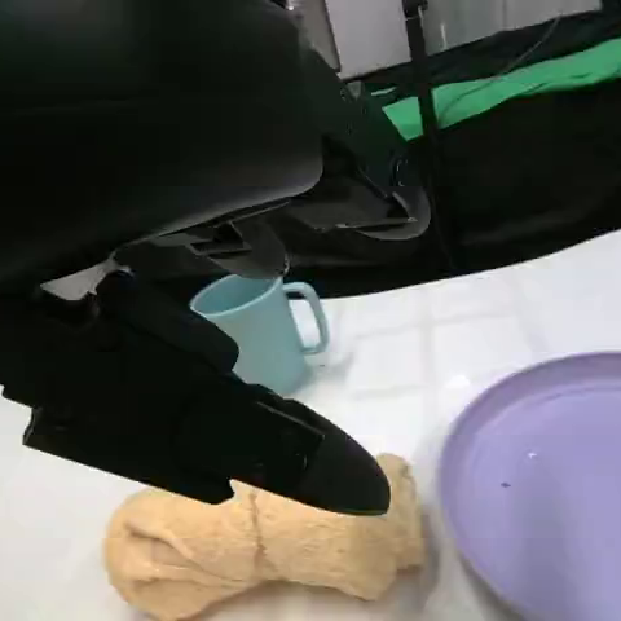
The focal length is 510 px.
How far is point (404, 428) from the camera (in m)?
0.371
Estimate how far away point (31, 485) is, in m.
0.451
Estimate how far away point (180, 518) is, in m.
0.265
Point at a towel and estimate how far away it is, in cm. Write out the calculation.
Location: (260, 550)
Edges: (106, 568), (421, 520)
Apparent span = √((421 - 106)² + (568 - 520)²) = 319 px
Physical span ≈ 17.1 cm
Distance = focal length × physical span / apparent span = 510 × 17.1 / 319 = 27.3 cm
